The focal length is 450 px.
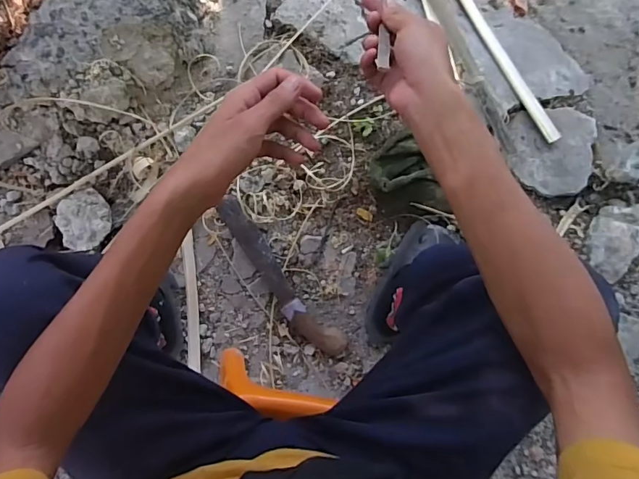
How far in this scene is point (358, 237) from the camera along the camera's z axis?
3.219 ft

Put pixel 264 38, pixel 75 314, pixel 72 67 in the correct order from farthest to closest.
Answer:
1. pixel 264 38
2. pixel 72 67
3. pixel 75 314

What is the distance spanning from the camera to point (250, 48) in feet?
2.991

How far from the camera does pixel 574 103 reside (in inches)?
44.10

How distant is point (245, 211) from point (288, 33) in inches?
14.95

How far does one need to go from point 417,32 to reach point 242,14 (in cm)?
60.1

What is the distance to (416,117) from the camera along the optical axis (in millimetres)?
438

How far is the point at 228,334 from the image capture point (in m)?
0.945

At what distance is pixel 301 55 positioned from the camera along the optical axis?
91.8 centimetres

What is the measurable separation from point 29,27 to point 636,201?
1352 millimetres

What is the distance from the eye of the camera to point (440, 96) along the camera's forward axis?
0.419 meters

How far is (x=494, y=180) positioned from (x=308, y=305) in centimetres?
62.5

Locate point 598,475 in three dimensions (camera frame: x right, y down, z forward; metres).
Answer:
(0.179, 0.154, 0.315)

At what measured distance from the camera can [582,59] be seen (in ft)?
3.789

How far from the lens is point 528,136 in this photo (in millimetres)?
1056

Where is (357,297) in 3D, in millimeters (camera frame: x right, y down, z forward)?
(77, 126, 990)

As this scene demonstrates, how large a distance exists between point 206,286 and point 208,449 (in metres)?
0.395

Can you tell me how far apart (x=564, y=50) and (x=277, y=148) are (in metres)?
1.011

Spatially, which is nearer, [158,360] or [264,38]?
[158,360]

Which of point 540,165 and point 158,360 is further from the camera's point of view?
point 540,165

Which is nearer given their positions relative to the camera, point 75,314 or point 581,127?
point 75,314

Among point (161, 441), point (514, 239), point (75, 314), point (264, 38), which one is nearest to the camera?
point (75, 314)

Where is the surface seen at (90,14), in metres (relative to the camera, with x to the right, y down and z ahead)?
(-0.414, -0.405, 0.761)
